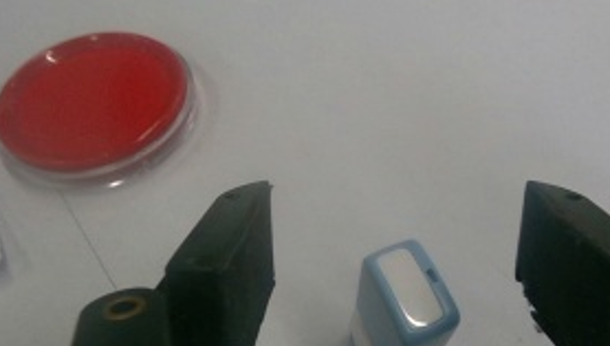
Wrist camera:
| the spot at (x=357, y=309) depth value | 12.7 cm |
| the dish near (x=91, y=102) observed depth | 20.9 cm |
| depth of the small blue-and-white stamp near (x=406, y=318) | 9.7 cm |
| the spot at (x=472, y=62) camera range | 22.6 cm |
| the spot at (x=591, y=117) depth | 20.2 cm |
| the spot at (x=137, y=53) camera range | 22.3 cm |
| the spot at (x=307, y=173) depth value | 19.5 cm |
